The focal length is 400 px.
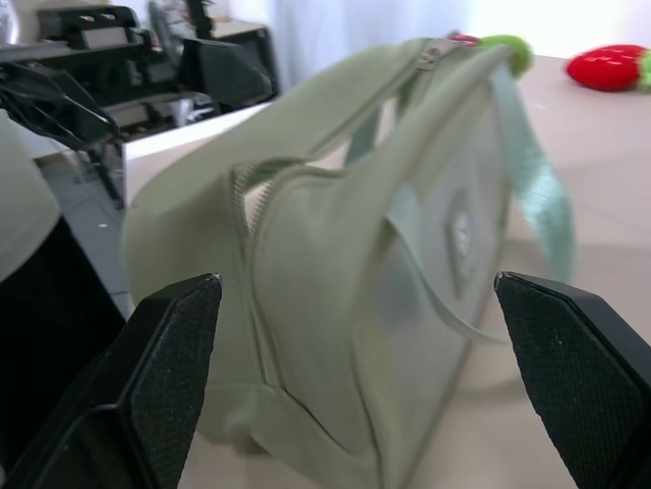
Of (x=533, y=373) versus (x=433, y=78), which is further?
(x=433, y=78)

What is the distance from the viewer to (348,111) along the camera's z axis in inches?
6.35

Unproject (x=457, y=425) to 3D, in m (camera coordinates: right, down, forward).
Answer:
(0.064, 0.085, 0.189)

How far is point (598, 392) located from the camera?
65 millimetres

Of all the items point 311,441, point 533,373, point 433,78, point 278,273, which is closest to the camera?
point 533,373

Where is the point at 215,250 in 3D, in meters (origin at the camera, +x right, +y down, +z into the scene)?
(-0.034, 0.002, 0.129)

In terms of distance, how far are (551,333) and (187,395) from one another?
0.071m

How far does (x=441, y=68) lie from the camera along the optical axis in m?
0.193

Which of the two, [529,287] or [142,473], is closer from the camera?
[142,473]

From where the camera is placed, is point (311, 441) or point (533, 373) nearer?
point (533, 373)

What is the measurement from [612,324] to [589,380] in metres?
0.010

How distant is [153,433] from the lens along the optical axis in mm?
62

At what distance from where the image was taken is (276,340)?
5.05 inches

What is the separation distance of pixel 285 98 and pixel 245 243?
9.0 centimetres

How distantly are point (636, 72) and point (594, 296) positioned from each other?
1.954 ft

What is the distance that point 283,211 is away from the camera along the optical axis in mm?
121

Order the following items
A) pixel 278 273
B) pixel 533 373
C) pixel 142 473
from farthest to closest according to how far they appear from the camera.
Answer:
pixel 278 273 > pixel 533 373 > pixel 142 473

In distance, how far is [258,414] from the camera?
0.145 m

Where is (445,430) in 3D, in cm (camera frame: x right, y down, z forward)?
(5.8, 8.7, 18.8)

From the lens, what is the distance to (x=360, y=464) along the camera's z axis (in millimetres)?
150

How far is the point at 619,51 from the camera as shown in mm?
517

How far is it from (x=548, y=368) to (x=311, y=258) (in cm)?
6.5

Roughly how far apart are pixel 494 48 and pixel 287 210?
16.4 cm
